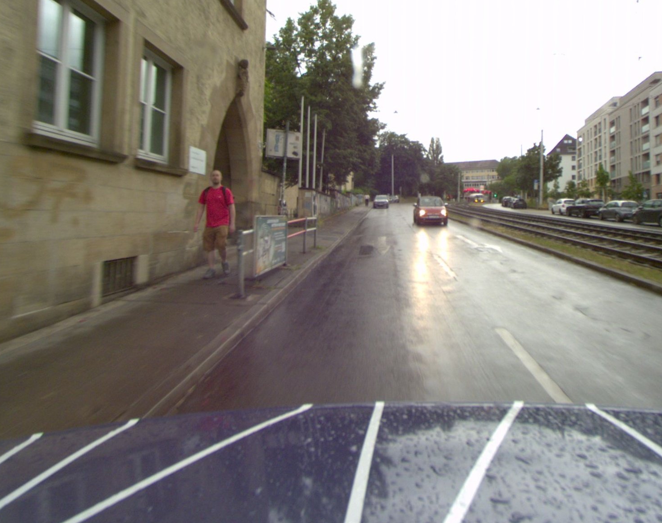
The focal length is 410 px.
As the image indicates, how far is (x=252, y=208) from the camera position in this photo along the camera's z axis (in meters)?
11.0

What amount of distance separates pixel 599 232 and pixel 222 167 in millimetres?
15513

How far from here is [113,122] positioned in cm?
541

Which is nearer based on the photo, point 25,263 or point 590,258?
point 25,263

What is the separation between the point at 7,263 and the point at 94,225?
3.72ft

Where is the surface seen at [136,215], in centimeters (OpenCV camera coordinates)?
(-268, -69, 612)

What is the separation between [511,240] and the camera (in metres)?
13.1

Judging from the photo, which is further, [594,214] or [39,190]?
[594,214]

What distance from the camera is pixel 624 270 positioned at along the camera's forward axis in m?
7.84

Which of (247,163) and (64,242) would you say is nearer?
(64,242)

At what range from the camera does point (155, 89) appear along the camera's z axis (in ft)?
22.8

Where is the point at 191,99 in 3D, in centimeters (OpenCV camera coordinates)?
(-246, -292, 738)

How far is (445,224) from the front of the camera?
21270mm

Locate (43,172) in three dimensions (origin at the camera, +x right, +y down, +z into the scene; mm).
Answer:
(-2885, -943, 4491)

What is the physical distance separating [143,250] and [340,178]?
1062 inches

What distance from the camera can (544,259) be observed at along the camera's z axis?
31.4ft

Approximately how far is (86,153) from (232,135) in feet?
16.9

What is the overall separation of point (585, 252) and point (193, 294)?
9.28 meters

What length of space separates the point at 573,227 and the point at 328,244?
42.5 feet

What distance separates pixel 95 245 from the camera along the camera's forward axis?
539 centimetres

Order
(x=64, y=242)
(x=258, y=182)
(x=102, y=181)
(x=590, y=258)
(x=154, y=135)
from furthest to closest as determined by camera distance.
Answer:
(x=258, y=182), (x=590, y=258), (x=154, y=135), (x=102, y=181), (x=64, y=242)

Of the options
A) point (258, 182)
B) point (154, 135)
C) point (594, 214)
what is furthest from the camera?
point (594, 214)

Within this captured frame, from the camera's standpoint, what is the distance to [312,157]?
26339 millimetres
